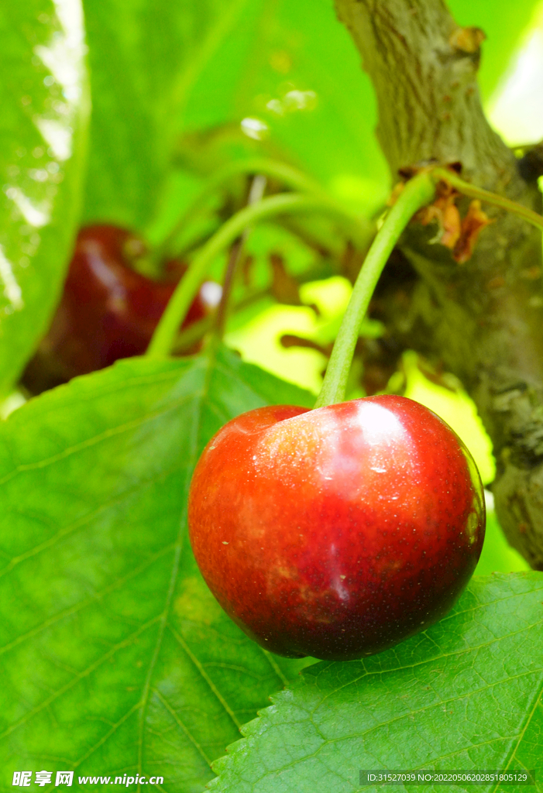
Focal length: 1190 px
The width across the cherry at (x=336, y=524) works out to 0.021 metres.
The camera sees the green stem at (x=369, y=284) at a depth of 0.094 metres.
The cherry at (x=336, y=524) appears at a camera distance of 0.083 metres.
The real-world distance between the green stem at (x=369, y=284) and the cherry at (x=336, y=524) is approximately 0.022 metres.
